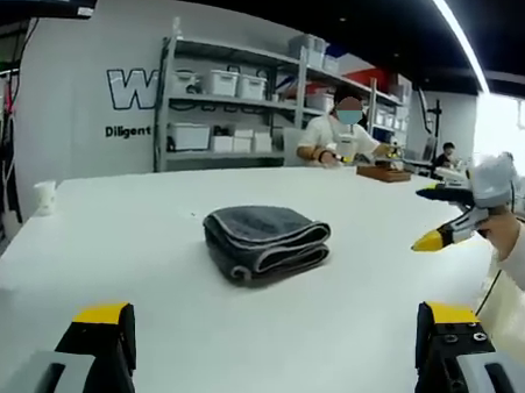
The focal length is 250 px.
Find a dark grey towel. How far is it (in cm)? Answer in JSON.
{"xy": [256, 242], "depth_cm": 36.7}
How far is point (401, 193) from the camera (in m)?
1.068
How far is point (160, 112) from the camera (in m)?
2.396
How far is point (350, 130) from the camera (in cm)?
175.0
